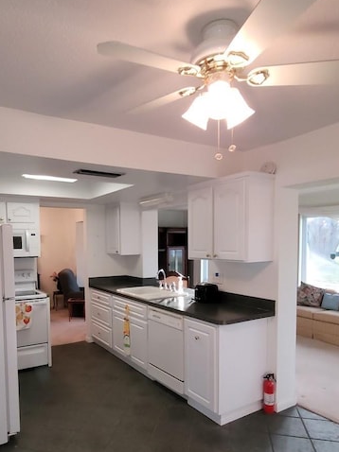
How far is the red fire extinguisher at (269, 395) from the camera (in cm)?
297.9
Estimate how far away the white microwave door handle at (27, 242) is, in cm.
442.2
